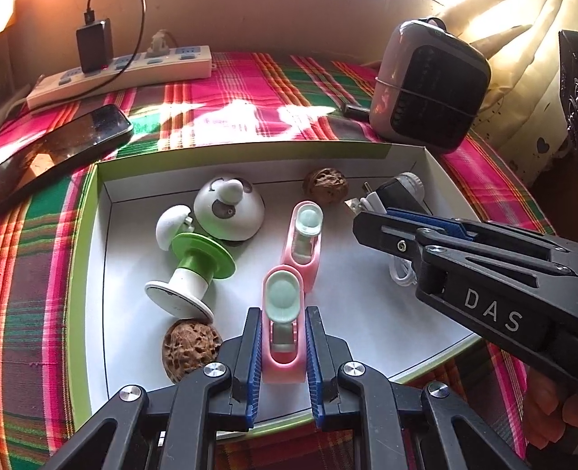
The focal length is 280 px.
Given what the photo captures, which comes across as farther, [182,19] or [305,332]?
[182,19]

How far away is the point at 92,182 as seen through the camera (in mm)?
122

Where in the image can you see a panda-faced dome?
[229, 209]

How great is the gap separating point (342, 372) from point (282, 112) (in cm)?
24.4

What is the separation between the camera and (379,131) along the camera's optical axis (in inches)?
10.02

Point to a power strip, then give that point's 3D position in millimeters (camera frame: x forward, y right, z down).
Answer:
(124, 78), at (247, -191, -186)

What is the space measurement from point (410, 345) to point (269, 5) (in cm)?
49.4

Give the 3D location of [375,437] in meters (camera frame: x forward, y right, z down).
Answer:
(0.049, 0.020, 0.046)

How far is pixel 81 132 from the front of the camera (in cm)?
18.2

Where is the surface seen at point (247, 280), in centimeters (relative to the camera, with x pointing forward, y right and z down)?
(14.3, -2.2, 2.4)

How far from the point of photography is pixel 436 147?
0.255 metres

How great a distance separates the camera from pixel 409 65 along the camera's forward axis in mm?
194

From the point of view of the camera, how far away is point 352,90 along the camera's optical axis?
34.0 cm

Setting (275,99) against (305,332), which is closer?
(305,332)

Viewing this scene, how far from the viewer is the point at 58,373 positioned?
90mm

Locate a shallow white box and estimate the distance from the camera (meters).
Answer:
(102, 263), 0.126 meters

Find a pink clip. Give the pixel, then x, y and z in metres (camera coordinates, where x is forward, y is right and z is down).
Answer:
(282, 326), at (0.105, -0.002, 0.036)

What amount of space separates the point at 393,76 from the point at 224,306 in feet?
0.763

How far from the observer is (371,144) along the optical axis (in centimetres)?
18.5

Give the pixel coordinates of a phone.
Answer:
(57, 159)

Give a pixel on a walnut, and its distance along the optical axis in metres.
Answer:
(325, 185), 0.164 metres

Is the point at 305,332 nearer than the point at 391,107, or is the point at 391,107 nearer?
the point at 305,332

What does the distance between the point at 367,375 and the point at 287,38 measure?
19.73 inches
